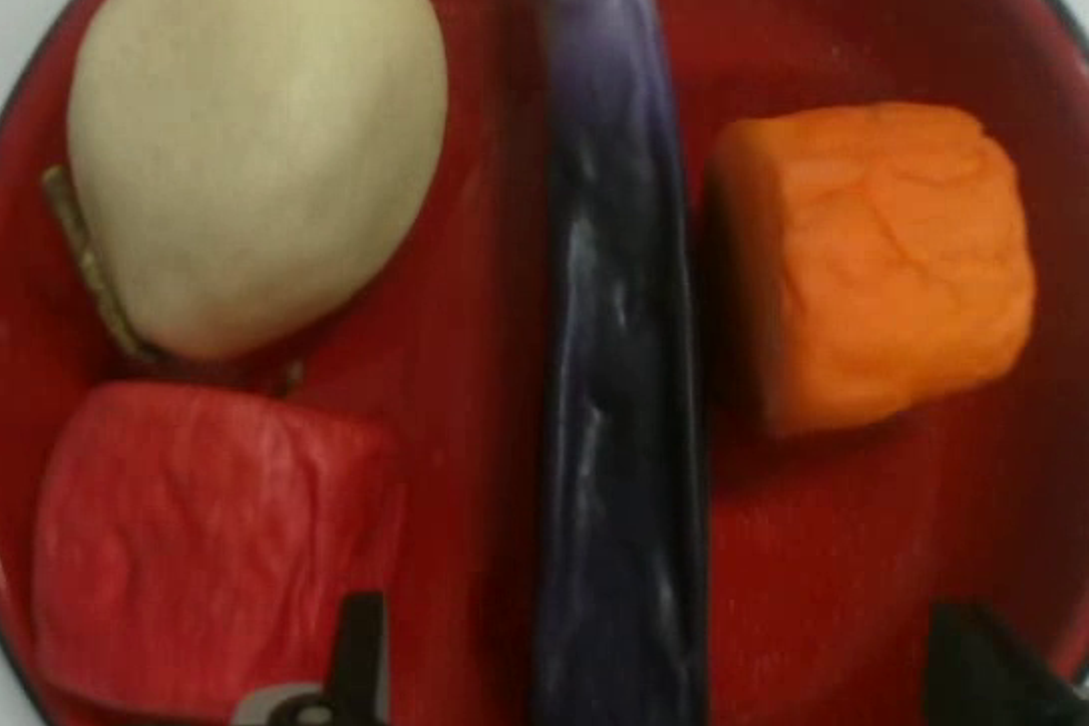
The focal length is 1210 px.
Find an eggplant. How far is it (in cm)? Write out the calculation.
Location: (618, 700)
Edges: (548, 375), (696, 375)
Apparent size = 696 − 548 = 148 px
Physical size ≈ 2.8 cm
Distance = focal length × physical size ÷ apparent size = 1210 × 2.8 ÷ 148 = 22.9 cm
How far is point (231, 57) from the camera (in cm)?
22.5
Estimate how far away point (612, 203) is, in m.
0.236
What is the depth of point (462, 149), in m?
0.284
